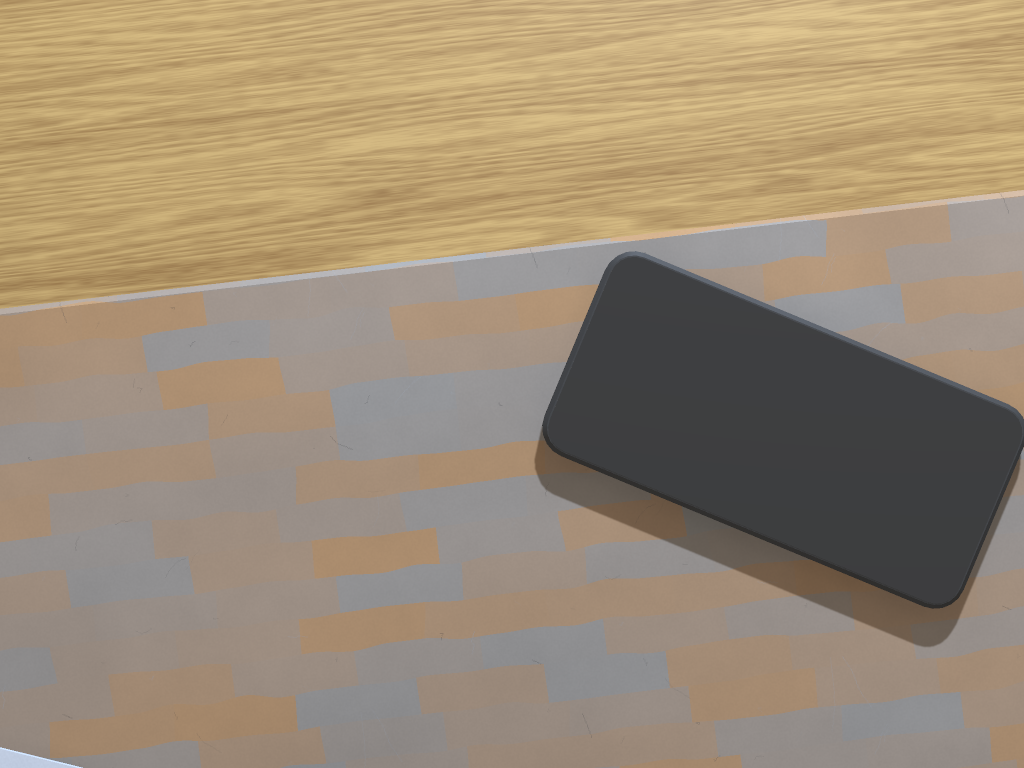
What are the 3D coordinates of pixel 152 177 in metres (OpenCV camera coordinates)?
(-0.253, -0.145, 1.572)

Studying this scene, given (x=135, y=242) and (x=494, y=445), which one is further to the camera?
(x=135, y=242)

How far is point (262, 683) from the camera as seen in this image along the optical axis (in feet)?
2.507

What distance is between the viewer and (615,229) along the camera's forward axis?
1573 millimetres

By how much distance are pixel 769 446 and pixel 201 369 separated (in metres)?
0.195

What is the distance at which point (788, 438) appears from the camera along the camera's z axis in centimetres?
75.4

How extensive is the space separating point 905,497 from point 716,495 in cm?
6.4

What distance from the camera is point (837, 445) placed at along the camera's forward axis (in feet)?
2.475

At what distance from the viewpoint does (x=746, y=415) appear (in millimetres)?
754

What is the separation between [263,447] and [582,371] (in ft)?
0.368

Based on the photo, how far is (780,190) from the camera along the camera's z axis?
1572 millimetres

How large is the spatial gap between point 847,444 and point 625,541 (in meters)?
0.082

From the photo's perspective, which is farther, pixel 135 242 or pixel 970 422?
pixel 135 242

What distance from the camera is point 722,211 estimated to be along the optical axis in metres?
1.572

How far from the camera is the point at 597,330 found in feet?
2.472

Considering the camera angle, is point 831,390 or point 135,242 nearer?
point 831,390

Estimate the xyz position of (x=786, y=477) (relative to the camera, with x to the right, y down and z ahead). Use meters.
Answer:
(0.093, 0.032, 0.755)
